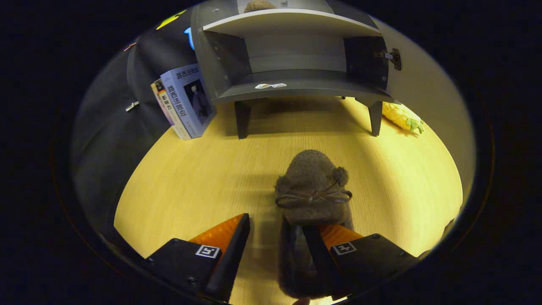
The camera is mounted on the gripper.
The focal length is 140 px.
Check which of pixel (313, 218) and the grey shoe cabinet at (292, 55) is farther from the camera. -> The more distant is the grey shoe cabinet at (292, 55).
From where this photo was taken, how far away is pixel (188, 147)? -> I'd estimate 15.4 in.
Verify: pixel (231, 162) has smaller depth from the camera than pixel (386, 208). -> no
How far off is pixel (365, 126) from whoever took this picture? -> The camera is 13.9 in from pixel (365, 126).
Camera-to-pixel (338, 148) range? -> Its depth is about 12.0 in.
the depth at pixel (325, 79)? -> Depth: 11.5 in.
